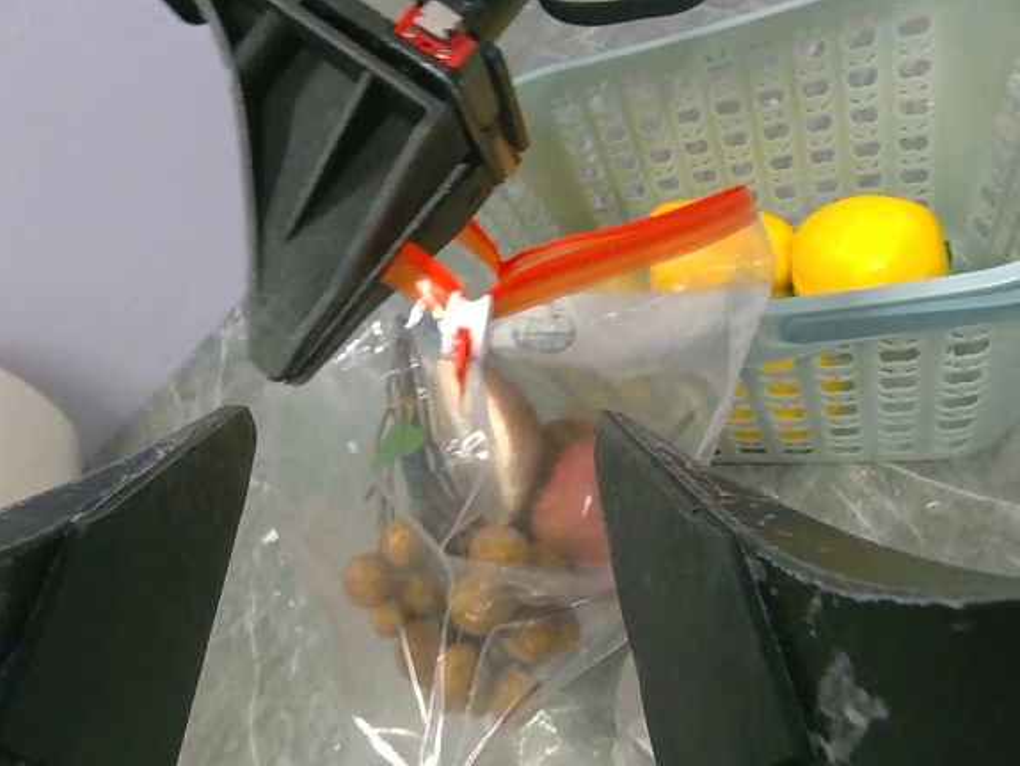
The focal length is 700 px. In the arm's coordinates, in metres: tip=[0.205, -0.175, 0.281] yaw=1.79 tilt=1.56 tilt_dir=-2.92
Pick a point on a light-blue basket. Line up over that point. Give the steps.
Light-blue basket: at (875, 82)
Spot straight below the gripper: (696, 705)
Error right in the picture ≈ 0.168 m
Error up in the picture ≈ 0.252 m
Picture right, in the arm's axes = (cos(yaw), sin(yaw)) = (cos(1.79), sin(1.79)) = (-0.217, 0.976)
Picture up, in the arm's axes = (-sin(yaw), cos(yaw)) = (-0.976, -0.217)
Move = error right × picture right + error up × picture up = 0.168 × (-0.217, 0.976) + 0.252 × (-0.976, -0.217) = (-0.282, 0.109) m
Goal = tip + move = (0.205, -0.175) + (-0.282, 0.109) = (-0.077, -0.066) m
Length of the move = √((-0.282)² + 0.109²) = 0.302 m
Lined up to begin with (within 0.02 m)? 0.302 ≥ 0.02, so no
